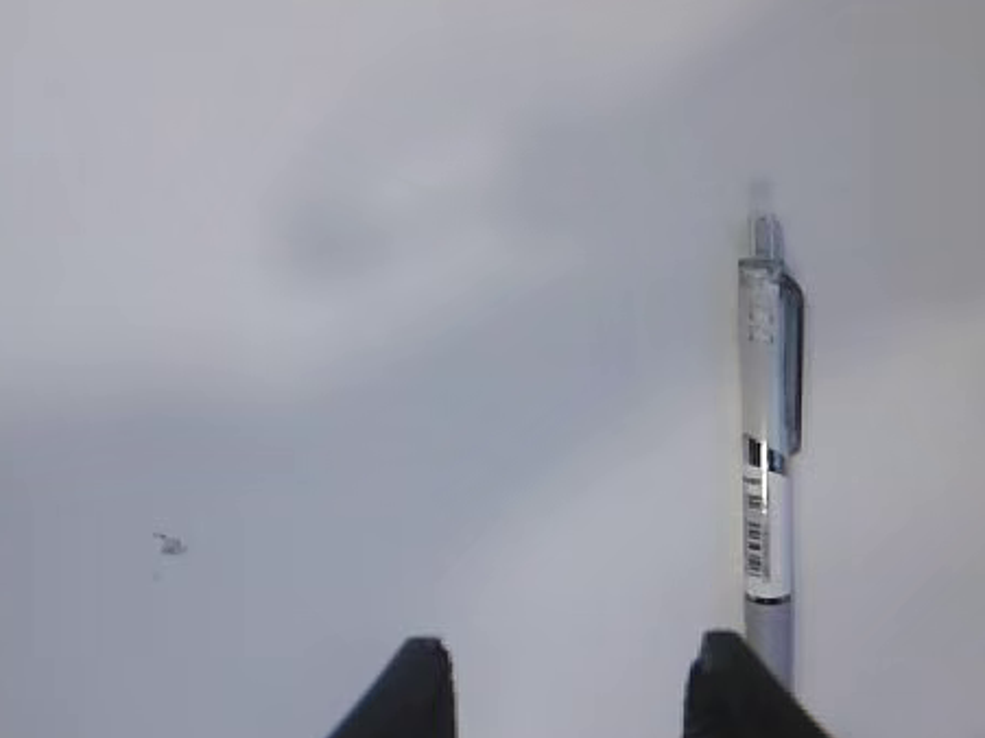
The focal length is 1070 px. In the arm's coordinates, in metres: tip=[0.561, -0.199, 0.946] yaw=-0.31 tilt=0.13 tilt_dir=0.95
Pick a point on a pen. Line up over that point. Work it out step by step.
Pen: at (769, 470)
Where the gripper would land: (530, 364)
Offset right in the picture ≈ 0.059 m
Offset up in the picture ≈ -0.025 m
Picture right, in the arm's axes = (cos(yaw), sin(yaw)) = (cos(-0.31), sin(-0.31)) = (0.952, -0.305)
Picture up, in the arm's axes = (-sin(yaw), cos(yaw)) = (0.305, 0.952)
Move = offset right * picture right + offset up * picture up = 0.059 * (0.952, -0.305) + (-0.025) * (0.305, 0.952) = (0.049, -0.042) m
Target = tip + move = (0.561, -0.199) + (0.049, -0.042) = (0.610, -0.241) m
Length of the move = sqrt(0.049^2 + (-0.042)^2) = 0.065 m
Lined up before the move (within 0.02 m)? 0.065 >= 0.02, so no
